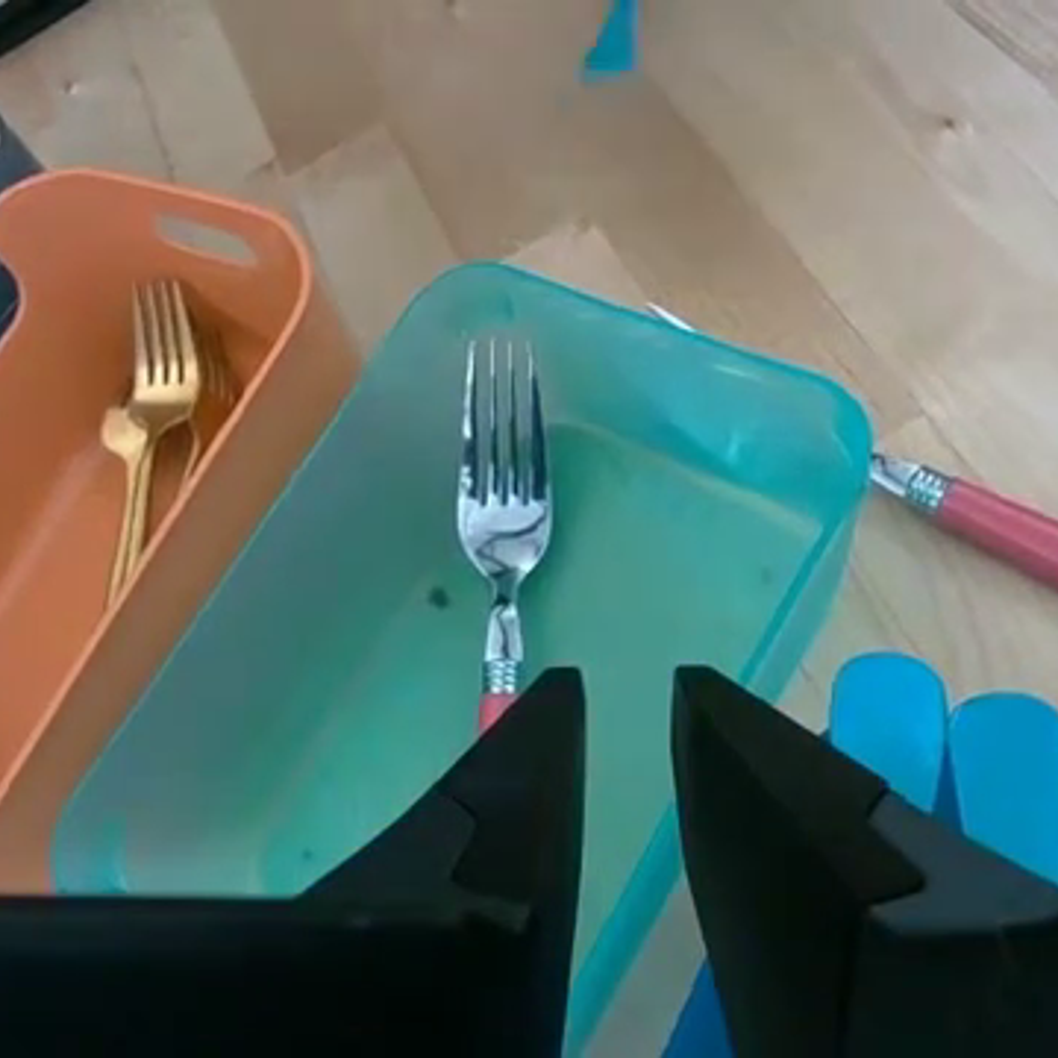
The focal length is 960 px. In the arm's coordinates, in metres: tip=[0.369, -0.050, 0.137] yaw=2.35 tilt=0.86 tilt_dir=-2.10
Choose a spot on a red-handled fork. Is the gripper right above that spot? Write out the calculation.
Red-handled fork: at (501, 530)
Going straight down, the gripper lands at: (754, 871)
Offset right in the image: about -0.059 m
Offset up in the image: about 0.092 m
Image right, in the arm's axes = (cos(yaw), sin(yaw)) = (cos(2.35), sin(2.35)) = (-0.703, 0.711)
Image up, in the arm's axes = (-sin(yaw), cos(yaw)) = (-0.711, -0.703)
Move = offset right * image right + offset up * image up = -0.059 * (-0.703, 0.711) + 0.092 * (-0.711, -0.703) = (-0.024, -0.107) m
New position = tip + move = (0.369, -0.050) + (-0.024, -0.107) = (0.345, -0.157) m
Distance to move = sqrt((-0.024)^2 + (-0.107)^2) = 0.110 m
Lined up (within 0.02 m)? 0.110 >= 0.02, so no
